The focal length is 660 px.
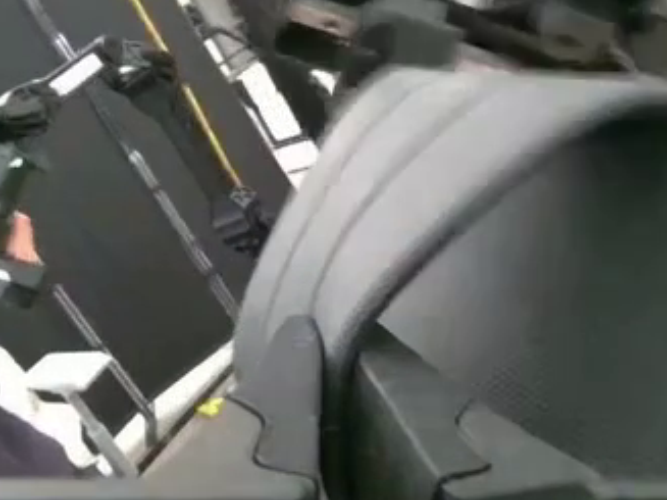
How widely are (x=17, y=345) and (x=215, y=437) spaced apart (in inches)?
93.91

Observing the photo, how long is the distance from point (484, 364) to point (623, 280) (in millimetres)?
31

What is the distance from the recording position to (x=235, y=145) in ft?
8.796

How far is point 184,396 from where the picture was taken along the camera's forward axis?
2500 mm

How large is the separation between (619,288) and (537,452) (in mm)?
71

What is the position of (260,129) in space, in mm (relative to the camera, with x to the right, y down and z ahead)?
(-317, -511, 2768)

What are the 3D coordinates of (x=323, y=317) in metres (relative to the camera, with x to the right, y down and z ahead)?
(-0.002, 0.010, 0.100)

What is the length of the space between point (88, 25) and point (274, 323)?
8.221 feet

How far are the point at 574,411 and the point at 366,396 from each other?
0.061m

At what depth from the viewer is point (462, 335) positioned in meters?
0.141

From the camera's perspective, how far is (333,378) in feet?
0.296

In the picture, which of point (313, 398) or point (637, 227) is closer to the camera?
point (313, 398)

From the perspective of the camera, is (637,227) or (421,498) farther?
(637,227)

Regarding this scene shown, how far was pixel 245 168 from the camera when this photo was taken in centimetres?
270.9

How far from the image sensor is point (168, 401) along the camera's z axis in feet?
8.151

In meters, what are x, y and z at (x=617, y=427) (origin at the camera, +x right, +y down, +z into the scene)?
(0.050, 0.032, 0.124)

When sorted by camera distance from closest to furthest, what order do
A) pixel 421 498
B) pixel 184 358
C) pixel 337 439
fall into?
pixel 421 498
pixel 337 439
pixel 184 358

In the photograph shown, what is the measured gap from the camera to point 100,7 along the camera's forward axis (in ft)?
7.676

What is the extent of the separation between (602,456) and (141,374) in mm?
2503

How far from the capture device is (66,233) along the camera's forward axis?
230.8cm

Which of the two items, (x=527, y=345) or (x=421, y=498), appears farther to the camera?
(x=527, y=345)

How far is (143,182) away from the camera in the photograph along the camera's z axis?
98.55 inches

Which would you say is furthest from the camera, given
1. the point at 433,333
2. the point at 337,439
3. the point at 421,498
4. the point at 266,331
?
the point at 433,333
